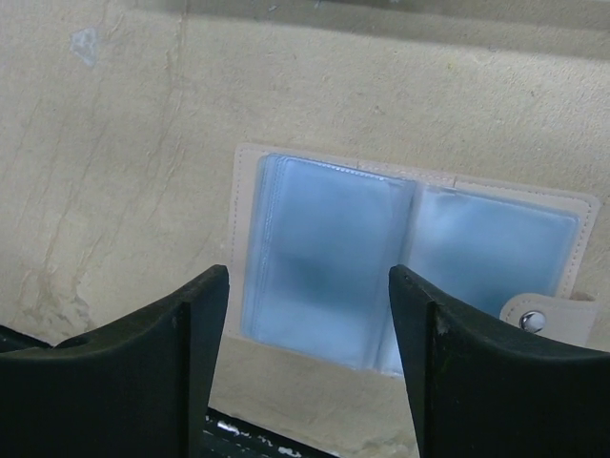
What is the depth value of the spot at pixel <120, 238>? Reply in plain English.
The depth of the spot at pixel <120, 238> is 20.6 cm.
Give the depth of the spot at pixel <285, 23> relative to the camera. Reply in plain English.
Relative to the camera, the spot at pixel <285, 23> sits at a depth of 16.4 cm.
Can you see the card holder? Write 1 for yes and 0 for no.
1
